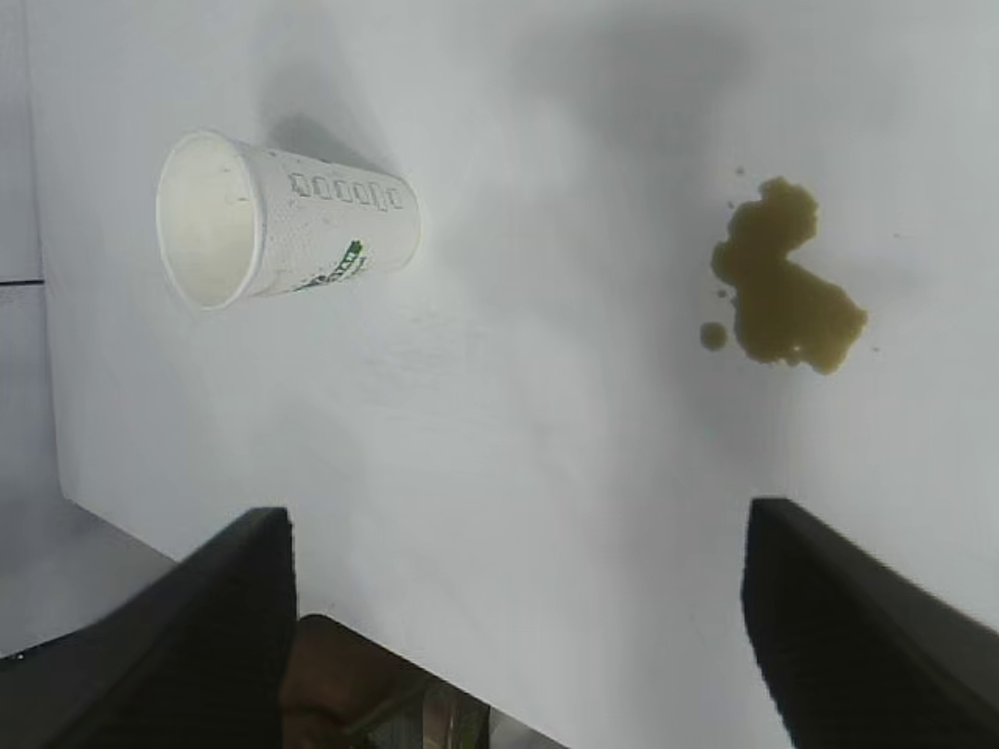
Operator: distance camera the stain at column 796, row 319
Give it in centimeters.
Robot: It's roughly 30.5 cm from the lens.
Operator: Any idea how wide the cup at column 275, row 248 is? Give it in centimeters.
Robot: Close to 6.4 cm.
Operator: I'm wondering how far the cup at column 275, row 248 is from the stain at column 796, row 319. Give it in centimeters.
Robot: Straight line: 20.3 cm.
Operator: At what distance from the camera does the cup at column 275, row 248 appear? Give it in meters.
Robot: Approximately 0.316 m.
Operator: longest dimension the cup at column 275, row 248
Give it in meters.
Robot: I'd put the cup at column 275, row 248 at 0.121 m.
